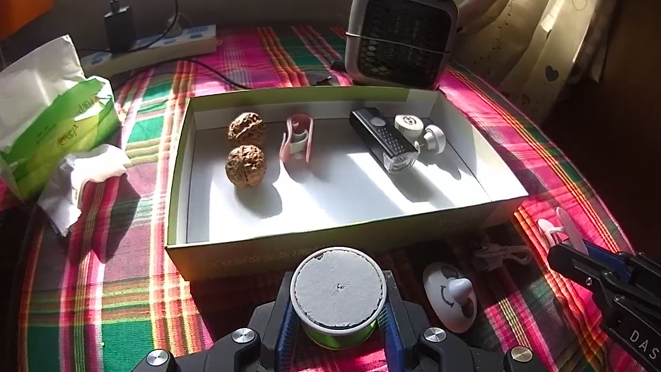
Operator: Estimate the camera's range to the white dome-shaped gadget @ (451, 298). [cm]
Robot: 14.3cm
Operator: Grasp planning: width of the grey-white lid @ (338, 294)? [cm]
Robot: 3.4cm
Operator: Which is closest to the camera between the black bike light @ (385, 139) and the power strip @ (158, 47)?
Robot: the black bike light
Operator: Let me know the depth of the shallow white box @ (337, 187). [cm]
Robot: 20.9cm
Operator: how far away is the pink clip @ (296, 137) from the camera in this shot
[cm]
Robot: 22.0cm
